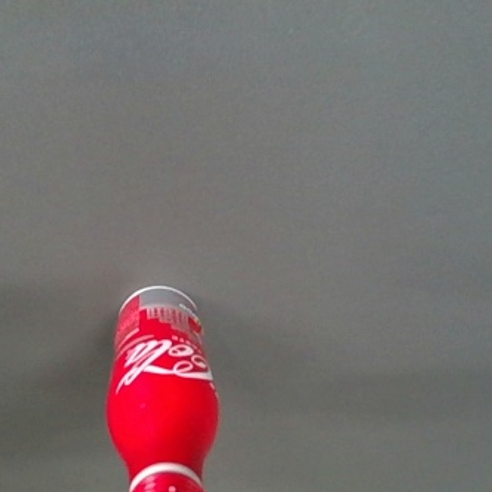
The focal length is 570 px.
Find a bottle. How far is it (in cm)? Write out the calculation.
Position in the image: (160, 397)
Opposite edges: (108, 424), (217, 424)
Span in pixels = 217 - 108 = 109 px
Physical span: about 4.6 cm
Distance = focal length * physical span / span in pixels = 570 * 4.6 / 109 = 24.1 cm
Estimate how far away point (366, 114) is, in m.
0.324
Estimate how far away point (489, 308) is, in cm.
37.5
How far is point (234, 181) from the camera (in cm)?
33.5
